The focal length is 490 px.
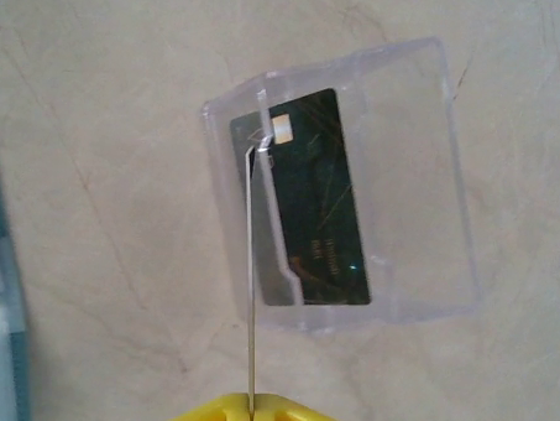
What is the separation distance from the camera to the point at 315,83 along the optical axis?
237 mm

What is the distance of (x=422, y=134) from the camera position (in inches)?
9.93

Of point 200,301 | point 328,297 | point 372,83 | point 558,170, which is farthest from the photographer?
point 558,170

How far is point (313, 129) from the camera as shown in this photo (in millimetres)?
197

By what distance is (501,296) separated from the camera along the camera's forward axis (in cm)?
26.4

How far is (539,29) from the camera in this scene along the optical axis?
0.882 feet

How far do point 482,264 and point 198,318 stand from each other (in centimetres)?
15.1

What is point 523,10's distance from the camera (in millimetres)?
267

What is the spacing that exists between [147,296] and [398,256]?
0.125m

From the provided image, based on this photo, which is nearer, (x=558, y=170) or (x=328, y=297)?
(x=328, y=297)

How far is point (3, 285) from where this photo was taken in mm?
198

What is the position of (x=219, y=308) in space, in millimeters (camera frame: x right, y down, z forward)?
(-29, 47, 226)

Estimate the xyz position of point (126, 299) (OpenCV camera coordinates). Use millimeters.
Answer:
(-70, 40, 216)

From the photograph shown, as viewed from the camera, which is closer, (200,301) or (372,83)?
(200,301)

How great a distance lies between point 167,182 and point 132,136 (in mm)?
26

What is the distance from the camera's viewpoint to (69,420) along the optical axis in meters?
0.209

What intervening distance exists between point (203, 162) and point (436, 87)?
0.409ft

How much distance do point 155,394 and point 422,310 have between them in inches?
5.50

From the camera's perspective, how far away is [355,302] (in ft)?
0.642

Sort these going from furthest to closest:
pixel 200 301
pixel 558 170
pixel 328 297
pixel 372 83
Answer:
pixel 558 170 > pixel 372 83 > pixel 200 301 > pixel 328 297

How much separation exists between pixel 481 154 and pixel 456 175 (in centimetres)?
1.8

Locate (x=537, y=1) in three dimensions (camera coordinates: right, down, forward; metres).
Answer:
(0.133, -0.108, 0.268)

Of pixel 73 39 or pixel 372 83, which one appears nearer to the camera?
pixel 73 39
